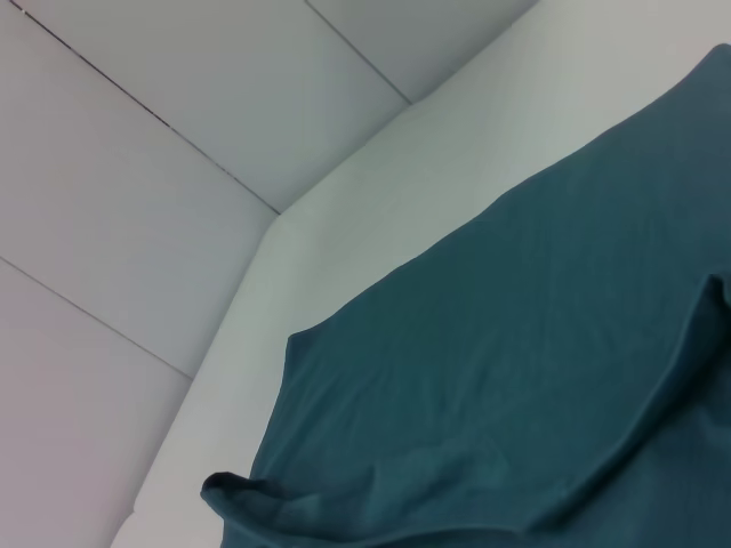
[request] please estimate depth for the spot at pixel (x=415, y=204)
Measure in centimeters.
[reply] 79.6 cm.
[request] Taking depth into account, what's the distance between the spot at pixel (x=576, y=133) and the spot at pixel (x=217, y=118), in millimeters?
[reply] 719 mm.
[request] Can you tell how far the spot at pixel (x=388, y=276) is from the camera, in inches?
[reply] 28.7 in.
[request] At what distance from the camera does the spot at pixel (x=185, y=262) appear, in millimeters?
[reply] 1146 mm.
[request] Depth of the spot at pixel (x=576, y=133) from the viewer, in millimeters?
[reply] 602 mm.
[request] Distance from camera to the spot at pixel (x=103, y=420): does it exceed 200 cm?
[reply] Nope.
